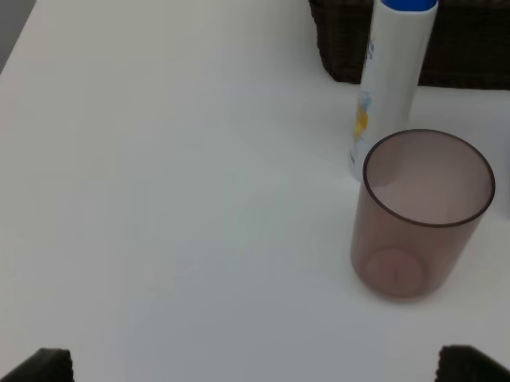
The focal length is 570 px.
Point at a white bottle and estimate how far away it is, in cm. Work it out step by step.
Pixel: (389, 84)
Edge pixels: (361, 83), (415, 93)
Apparent size = sqrt((415 - 361)**2 + (93 - 83)**2) = 55 px
Actual size ~ 3.4 cm
Depth = focal length * actual size / apparent size = 570 * 3.4 / 55 = 35.2 cm
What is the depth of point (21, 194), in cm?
42.6
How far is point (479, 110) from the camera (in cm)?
45.9
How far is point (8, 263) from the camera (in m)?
0.39
